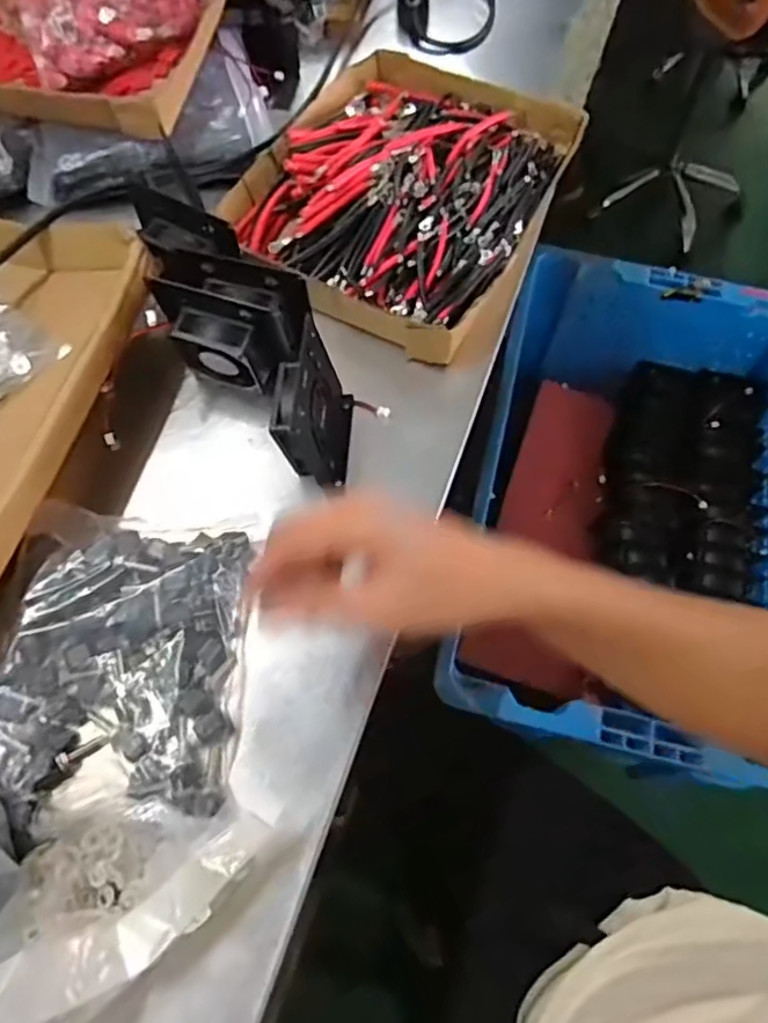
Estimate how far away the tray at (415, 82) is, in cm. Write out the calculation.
Opposite edges: (227, 192), (507, 313)
True size: about 27.1 cm
Apparent size = sqrt((507 - 227)^2 + (313 - 192)^2) = 305 px
Focal length: about 660 px
Distance = focal length * true size / apparent size = 660 * 27.1 / 305 = 58.6 cm
